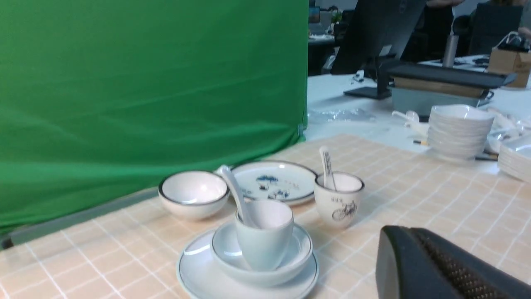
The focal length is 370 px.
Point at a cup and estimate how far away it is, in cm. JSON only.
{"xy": [264, 239], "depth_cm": 43.9}
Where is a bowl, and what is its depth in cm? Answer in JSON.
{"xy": [194, 192], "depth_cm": 63.9}
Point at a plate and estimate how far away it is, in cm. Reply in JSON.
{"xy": [271, 180], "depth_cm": 75.8}
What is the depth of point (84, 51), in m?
0.582
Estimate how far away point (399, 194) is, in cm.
73.1
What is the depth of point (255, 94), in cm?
84.4
